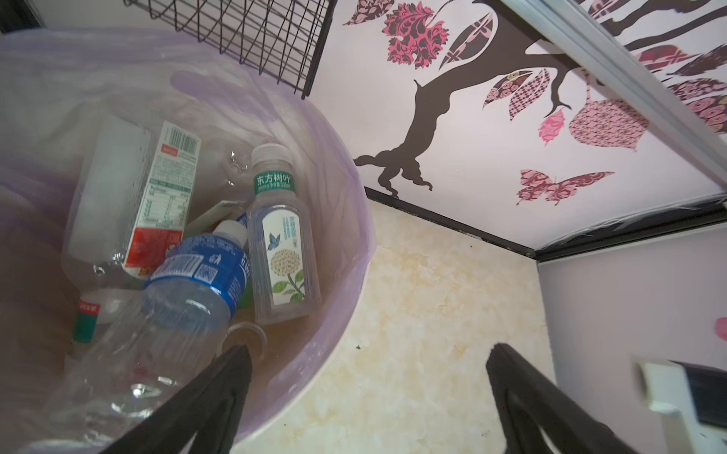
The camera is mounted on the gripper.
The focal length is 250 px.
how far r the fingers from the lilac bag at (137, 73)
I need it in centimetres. Around 26.0 cm
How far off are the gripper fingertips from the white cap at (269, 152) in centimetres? Around 22.7 cm
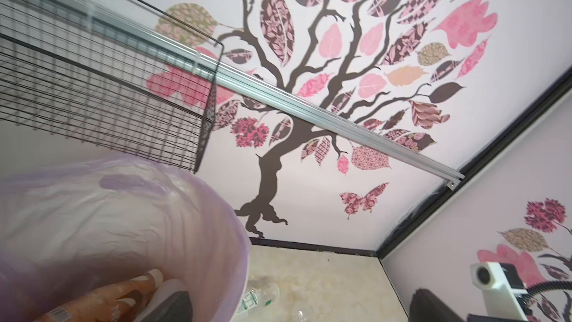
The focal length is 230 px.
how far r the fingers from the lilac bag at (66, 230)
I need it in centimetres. Around 38.9 cm
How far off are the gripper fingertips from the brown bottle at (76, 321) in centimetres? Around 37.8 cm
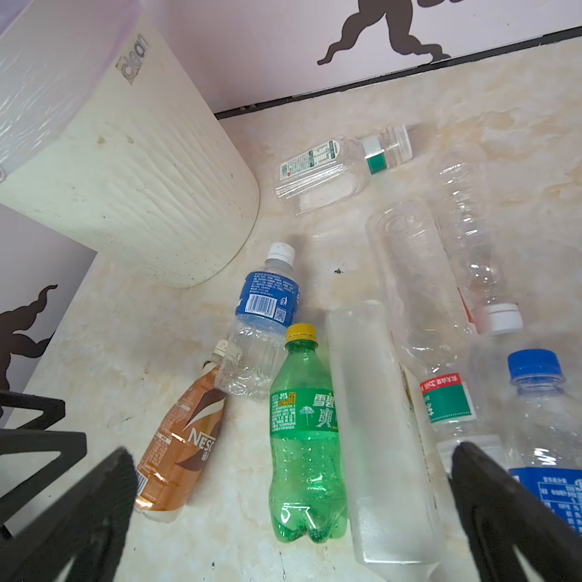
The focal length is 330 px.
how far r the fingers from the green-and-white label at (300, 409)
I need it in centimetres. Around 17.9 cm
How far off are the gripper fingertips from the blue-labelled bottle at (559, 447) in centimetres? Around 19.7 cm
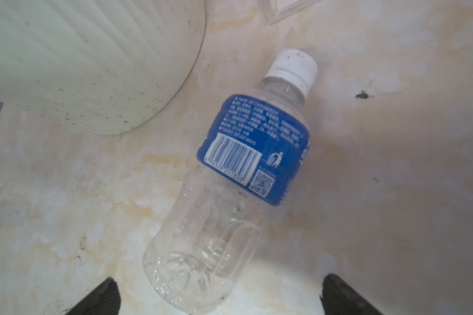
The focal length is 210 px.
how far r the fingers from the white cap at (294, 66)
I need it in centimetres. Around 12.5 cm
